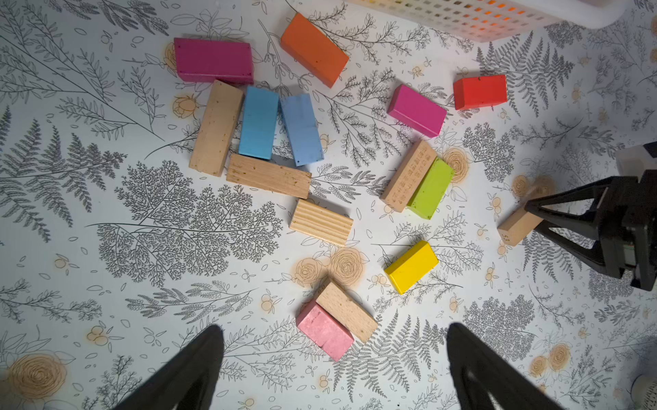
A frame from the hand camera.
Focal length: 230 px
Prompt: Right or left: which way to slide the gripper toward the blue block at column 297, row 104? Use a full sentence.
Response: Relative to the gripper, the blue block at column 297, row 104 is on the left.

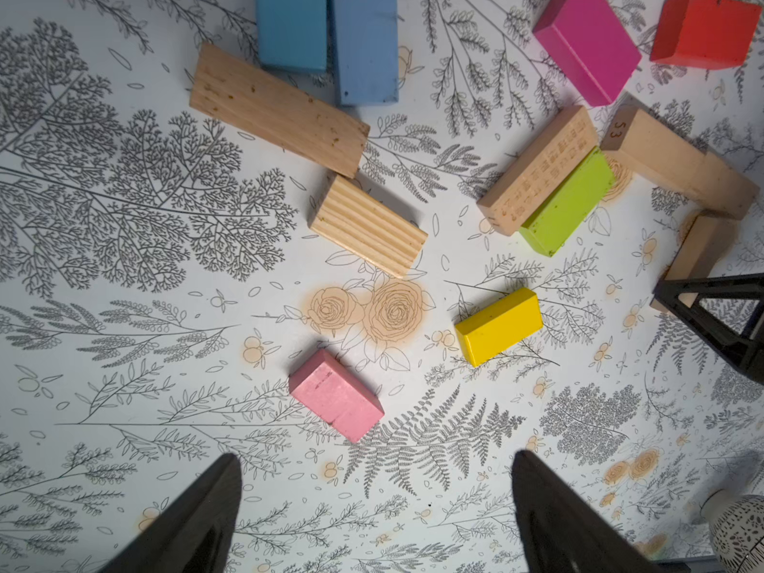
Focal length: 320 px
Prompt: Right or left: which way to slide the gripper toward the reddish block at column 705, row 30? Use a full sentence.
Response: Relative to the gripper, the reddish block at column 705, row 30 is on the right.

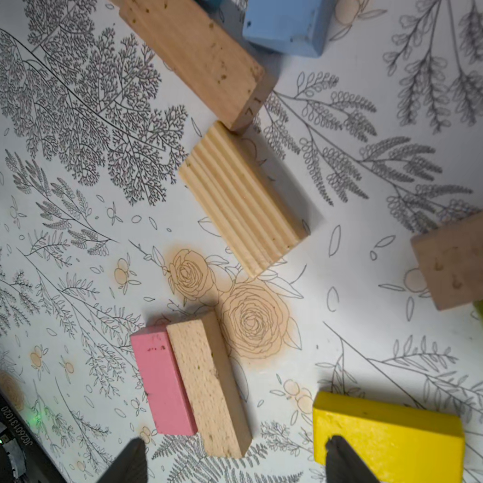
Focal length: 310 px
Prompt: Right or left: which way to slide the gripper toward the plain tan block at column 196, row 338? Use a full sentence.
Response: Relative to the gripper, the plain tan block at column 196, row 338 is on the left.

